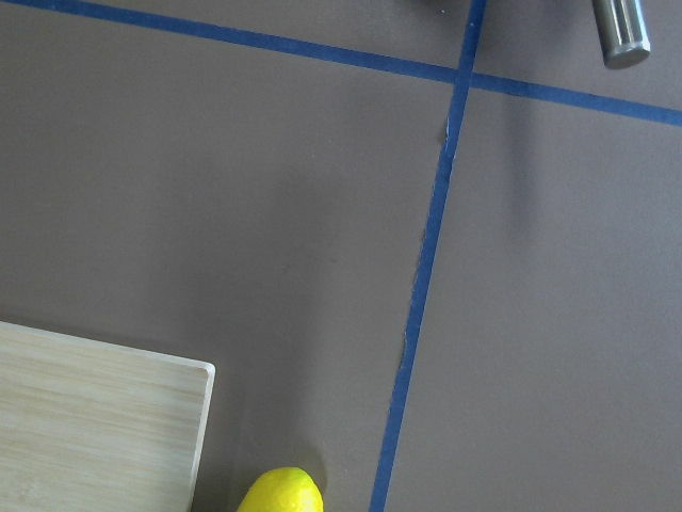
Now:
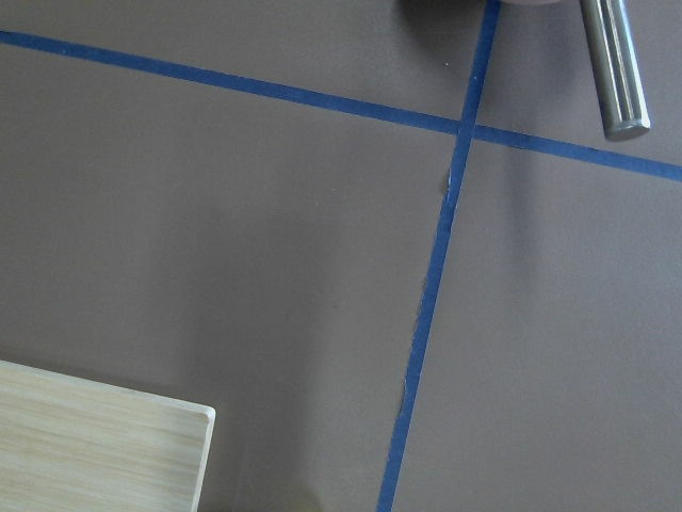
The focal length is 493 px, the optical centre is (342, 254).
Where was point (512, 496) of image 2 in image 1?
[514, 447]
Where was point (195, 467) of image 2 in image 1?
[196, 422]
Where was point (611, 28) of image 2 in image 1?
out of view
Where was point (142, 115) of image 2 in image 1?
[134, 70]
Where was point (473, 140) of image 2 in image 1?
[471, 88]
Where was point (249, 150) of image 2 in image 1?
[244, 103]
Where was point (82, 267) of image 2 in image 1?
[77, 225]
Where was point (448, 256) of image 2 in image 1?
[446, 207]
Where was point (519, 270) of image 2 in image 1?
[519, 219]
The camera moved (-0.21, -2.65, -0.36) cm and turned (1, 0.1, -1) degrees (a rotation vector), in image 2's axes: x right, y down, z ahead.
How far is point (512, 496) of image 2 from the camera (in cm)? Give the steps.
Match in image 1: (514, 447)
Lens distortion: small
With the camera's turn undone = (514, 447) rotated by (-1, -0.1, 1) degrees = (511, 460)
Shift in y = 460 - 496 = -36 px
Pixels from centre = 460 - 254 = 206 px
Depth = (focal length * move down - pixels from centre * move ahead) / shift = (493 * (-2.65) - 206 * (-0.36)) / (-36) = (-1306.45 - (-74.16)) / (-36) = -1232.29 / (-36) = 34.2 cm
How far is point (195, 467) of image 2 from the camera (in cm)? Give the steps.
Match in image 1: (196, 422)
Lens distortion: small
With the camera's turn undone = (196, 422) rotated by (-1, -0.1, 1) degrees = (191, 429)
Shift in y = 429 - 467 = -38 px
Pixels from centre = 429 - 254 = 175 px
Depth = (focal length * move down - pixels from centre * move ahead) / shift = (493 * (-2.65) - 175 * (-0.36)) / (-38) = (-1306.45 - (-63)) / (-38) = -1243.45 / (-38) = 32.7 cm
